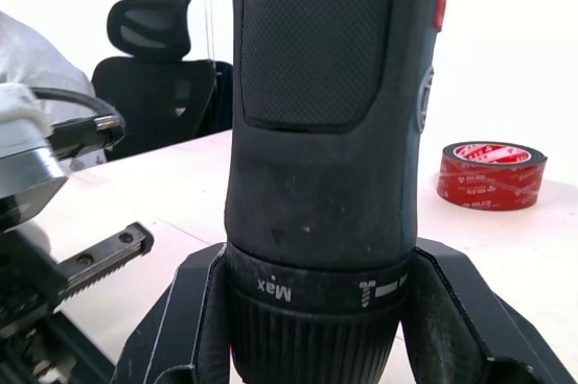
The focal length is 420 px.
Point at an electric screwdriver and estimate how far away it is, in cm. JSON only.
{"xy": [332, 66], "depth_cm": 6.4}
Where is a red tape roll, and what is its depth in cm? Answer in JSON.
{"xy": [486, 175], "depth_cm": 43.4}
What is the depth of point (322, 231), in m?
0.071
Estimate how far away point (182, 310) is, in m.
0.068
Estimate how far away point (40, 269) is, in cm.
12.7
